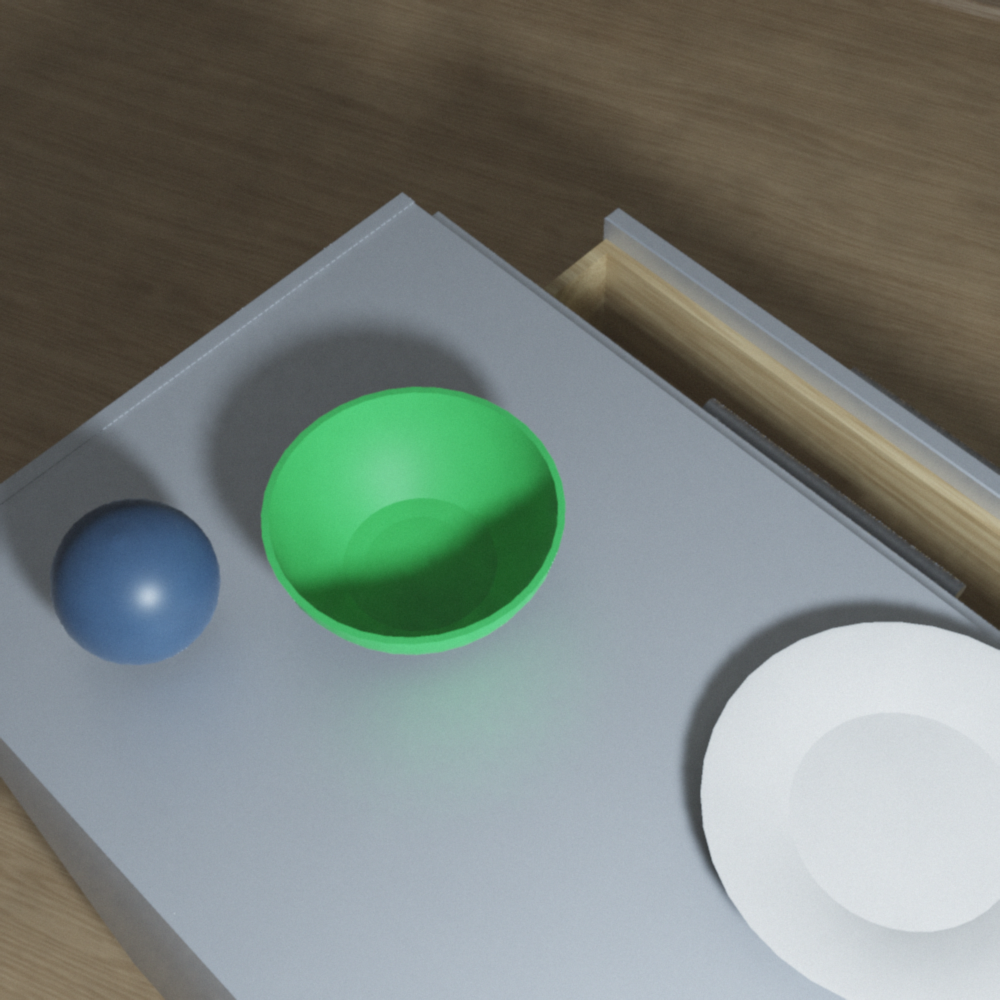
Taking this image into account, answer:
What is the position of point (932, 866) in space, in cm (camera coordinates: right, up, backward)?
(16.5, -14.0, -61.3)

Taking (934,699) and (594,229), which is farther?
(594,229)

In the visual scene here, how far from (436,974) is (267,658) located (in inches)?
5.96

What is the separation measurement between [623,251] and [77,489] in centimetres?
38.8

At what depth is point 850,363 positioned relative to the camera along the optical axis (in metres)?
1.423

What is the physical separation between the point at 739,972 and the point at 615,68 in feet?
3.948

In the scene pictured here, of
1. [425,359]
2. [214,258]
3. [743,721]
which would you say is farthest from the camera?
[214,258]

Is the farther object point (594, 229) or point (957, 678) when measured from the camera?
point (594, 229)

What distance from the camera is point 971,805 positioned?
2.054 feet

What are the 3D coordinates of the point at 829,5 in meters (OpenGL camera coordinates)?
(0.343, 0.515, -1.676)

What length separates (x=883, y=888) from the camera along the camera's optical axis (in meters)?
0.609

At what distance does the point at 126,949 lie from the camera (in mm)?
1081

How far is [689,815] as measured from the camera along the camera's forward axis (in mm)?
631

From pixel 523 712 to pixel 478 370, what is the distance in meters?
0.176

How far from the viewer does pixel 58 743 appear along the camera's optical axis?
2.143 ft

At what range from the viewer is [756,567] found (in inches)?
27.19

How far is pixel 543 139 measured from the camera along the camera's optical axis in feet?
5.185
